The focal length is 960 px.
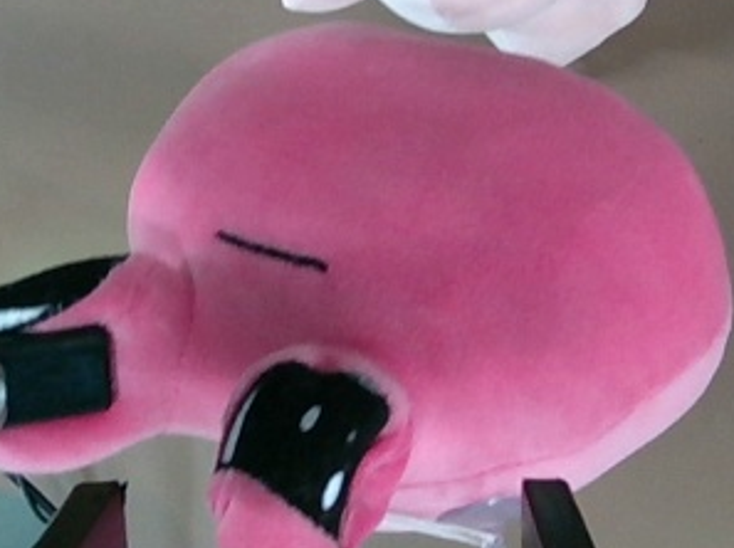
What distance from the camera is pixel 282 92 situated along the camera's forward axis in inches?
9.43

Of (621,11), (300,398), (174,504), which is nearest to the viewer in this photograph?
(300,398)

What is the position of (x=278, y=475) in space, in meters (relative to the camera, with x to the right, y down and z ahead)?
(-0.017, 0.038, 0.188)

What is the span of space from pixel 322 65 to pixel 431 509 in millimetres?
113

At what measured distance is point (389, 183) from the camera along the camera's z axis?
0.220 metres

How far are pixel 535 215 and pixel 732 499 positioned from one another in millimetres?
475

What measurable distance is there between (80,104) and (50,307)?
23.40 inches

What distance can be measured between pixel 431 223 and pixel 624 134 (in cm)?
5.5

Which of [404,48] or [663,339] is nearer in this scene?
[663,339]

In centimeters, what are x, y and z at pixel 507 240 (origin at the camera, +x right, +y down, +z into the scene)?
(3.2, -0.8, 21.4)

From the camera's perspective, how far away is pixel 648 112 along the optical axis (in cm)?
53.8

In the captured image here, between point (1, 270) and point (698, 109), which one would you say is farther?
point (1, 270)

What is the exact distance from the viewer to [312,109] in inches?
9.22

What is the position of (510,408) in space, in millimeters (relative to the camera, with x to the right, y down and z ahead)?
(31, 29, 212)

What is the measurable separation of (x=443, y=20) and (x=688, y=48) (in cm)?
17.4

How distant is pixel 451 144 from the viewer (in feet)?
0.734

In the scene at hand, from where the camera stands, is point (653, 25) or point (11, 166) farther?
point (11, 166)

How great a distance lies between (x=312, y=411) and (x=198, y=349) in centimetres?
4.5

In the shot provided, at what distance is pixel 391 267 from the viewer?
21.5 centimetres

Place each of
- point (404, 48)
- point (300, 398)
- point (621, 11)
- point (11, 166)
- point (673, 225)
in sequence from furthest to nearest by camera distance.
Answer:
point (11, 166) > point (621, 11) > point (404, 48) > point (673, 225) > point (300, 398)

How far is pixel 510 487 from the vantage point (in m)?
0.219

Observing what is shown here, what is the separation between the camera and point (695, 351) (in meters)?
0.228

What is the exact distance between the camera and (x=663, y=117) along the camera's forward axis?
1.756 feet
